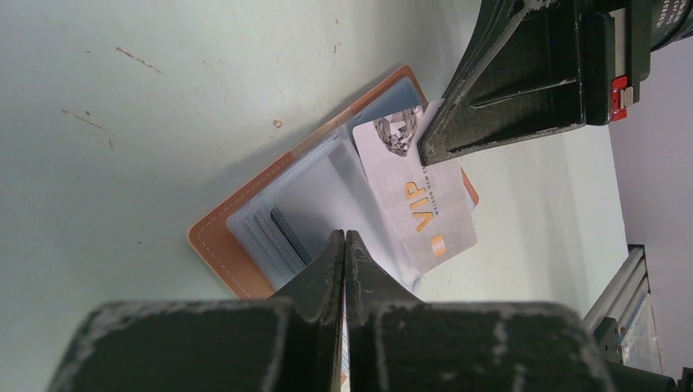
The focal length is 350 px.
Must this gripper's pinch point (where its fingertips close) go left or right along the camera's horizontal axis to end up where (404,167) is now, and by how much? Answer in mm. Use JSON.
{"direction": "right", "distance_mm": 31}

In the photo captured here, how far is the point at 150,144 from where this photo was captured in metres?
0.127

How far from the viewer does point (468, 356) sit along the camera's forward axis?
30mm

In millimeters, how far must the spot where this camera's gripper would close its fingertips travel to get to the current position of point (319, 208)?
18

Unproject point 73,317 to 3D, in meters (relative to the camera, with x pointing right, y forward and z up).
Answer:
(-0.086, 0.109, -0.038)

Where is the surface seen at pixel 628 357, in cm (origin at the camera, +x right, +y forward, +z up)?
(35.5, 44.2, -20.3)

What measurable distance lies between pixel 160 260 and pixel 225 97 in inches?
2.72

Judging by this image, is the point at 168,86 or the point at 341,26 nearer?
the point at 168,86

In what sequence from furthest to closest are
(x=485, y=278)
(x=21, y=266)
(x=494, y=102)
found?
(x=485, y=278) > (x=494, y=102) > (x=21, y=266)

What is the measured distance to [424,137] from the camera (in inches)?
7.05

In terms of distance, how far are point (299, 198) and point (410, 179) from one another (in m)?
0.064

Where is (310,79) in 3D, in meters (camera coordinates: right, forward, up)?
(-0.019, 0.174, 0.058)

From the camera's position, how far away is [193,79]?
0.138 m

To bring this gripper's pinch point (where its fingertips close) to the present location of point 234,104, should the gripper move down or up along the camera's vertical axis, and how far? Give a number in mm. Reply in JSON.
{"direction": "up", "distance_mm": 57}

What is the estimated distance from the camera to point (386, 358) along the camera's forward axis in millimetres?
31

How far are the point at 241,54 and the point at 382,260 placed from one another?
11.5 centimetres

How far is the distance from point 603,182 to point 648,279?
238 mm

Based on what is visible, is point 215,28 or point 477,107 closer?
point 215,28

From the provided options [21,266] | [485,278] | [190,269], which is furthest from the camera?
[485,278]

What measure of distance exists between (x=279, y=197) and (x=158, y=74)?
0.064 metres

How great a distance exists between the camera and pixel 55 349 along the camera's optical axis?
10.6 cm

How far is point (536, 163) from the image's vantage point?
33.2cm

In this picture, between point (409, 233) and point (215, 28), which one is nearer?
point (215, 28)

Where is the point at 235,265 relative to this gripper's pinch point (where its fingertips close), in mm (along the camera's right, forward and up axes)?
(-43, -10, -10)

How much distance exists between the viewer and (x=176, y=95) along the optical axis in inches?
5.26

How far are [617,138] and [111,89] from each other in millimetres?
661

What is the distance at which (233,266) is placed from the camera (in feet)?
0.456
